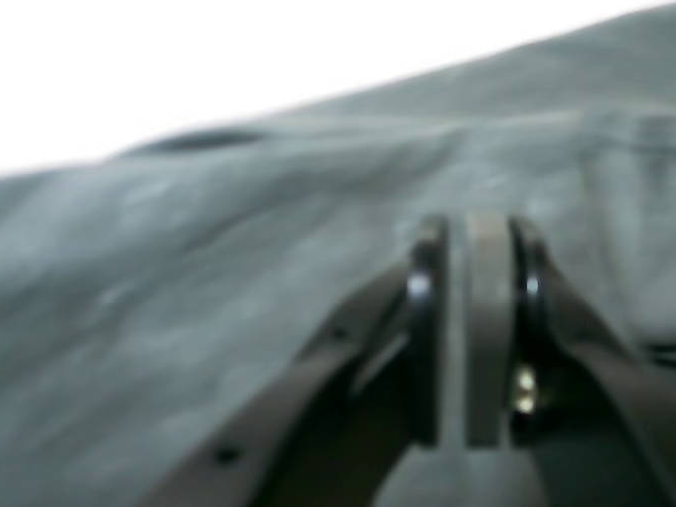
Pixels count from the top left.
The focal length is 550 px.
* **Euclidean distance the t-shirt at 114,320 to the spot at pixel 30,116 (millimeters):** 77
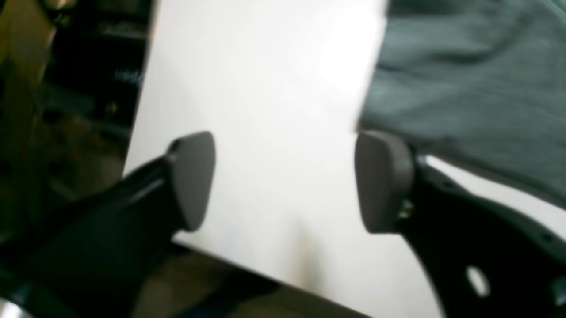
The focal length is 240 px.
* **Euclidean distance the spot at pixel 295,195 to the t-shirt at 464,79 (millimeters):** 163
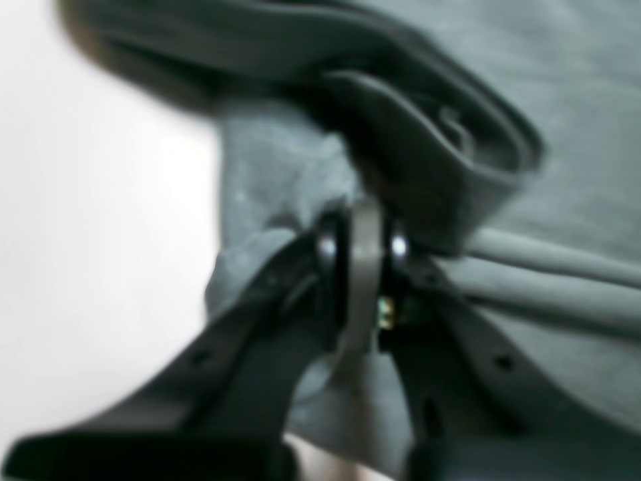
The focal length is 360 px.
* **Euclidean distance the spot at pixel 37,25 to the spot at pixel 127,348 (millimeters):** 115
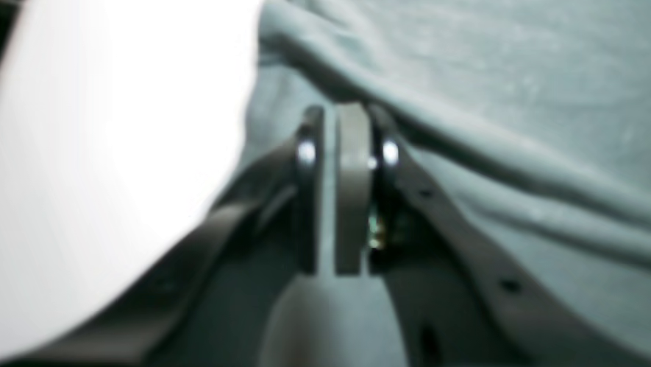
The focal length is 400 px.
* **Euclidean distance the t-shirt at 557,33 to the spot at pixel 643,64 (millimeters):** 43
